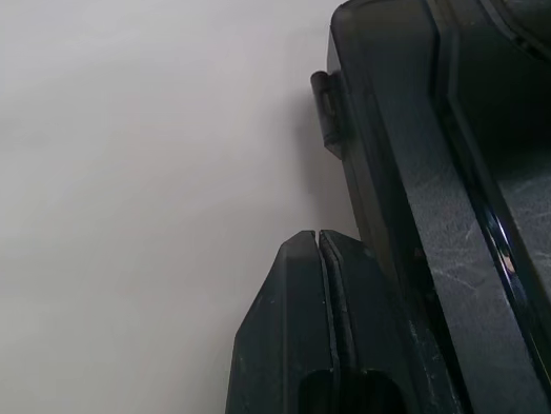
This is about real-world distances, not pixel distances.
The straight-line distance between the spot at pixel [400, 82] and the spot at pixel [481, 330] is 6.2 centimetres.
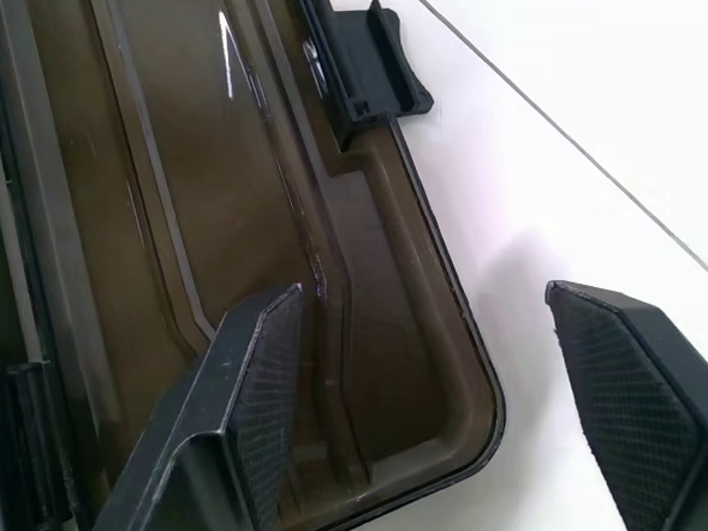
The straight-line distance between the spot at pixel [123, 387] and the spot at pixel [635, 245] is 14.2 centimetres.
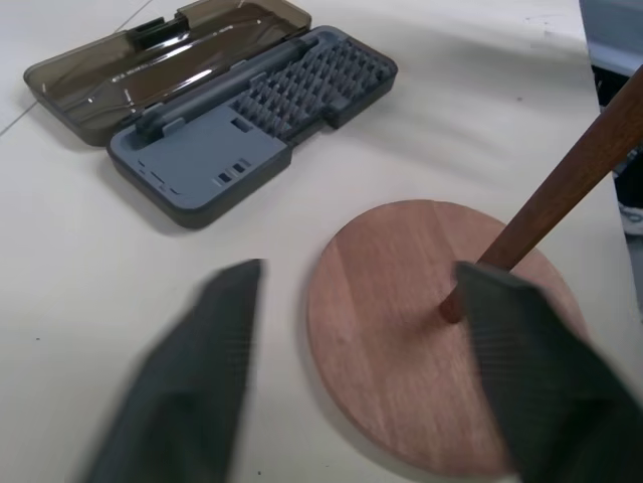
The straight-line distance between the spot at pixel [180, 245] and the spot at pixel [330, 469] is 13.5 centimetres.
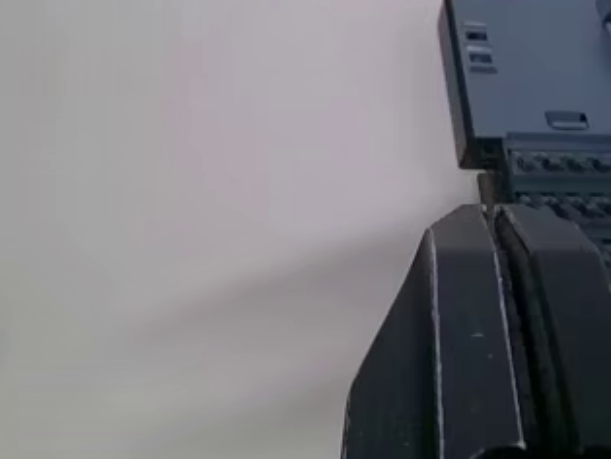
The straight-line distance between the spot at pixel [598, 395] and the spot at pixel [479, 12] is 23.9 centimetres.
